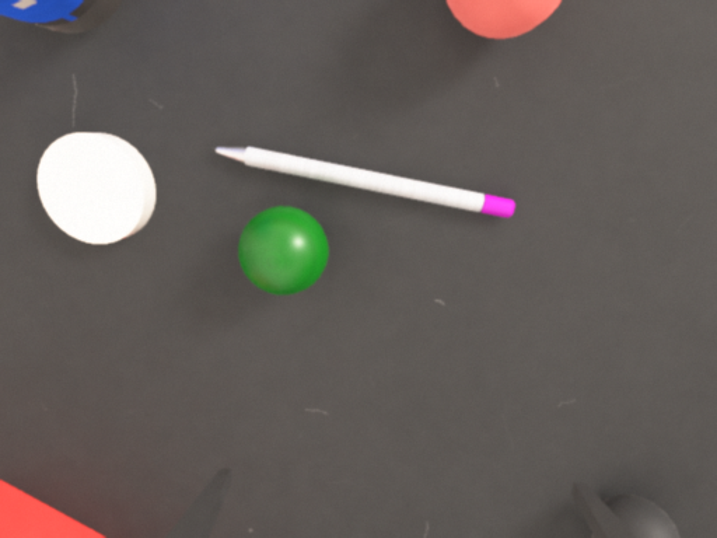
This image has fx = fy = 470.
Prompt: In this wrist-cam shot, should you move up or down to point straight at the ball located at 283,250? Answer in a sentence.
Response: Per the wrist feed, pointing the jaws at the ball located at 283,250 needs a move up.

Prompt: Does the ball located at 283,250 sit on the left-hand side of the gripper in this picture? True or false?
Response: True.

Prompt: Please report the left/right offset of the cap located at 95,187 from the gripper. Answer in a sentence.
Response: To line the gripper up with the cap located at 95,187, it needs to move 0.14 metres left.

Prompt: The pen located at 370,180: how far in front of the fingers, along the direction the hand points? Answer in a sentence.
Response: Along the tool axis, the pen located at 370,180 sits beyond the tool tip by 0.11 metres.

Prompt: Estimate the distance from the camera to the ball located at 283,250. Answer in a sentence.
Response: The estimated depth of the ball located at 283,250 from the camera is 0.19 metres.

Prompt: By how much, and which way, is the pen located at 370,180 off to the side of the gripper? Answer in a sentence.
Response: The sideways correction needed to align the end effector with the pen located at 370,180 is 0.01 metres left.

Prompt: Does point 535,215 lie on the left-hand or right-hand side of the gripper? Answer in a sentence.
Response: From the hand's current position, point 535,215 is to the right.

